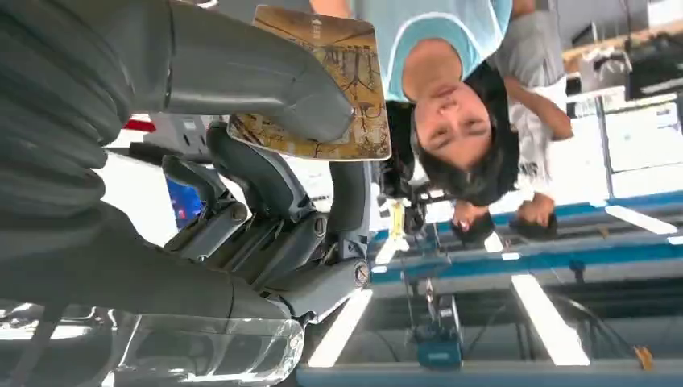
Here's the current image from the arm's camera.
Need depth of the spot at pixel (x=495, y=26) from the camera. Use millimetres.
743 millimetres
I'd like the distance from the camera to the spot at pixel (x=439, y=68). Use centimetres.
73.4 centimetres
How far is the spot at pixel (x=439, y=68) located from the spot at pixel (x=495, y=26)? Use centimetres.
15.7 centimetres
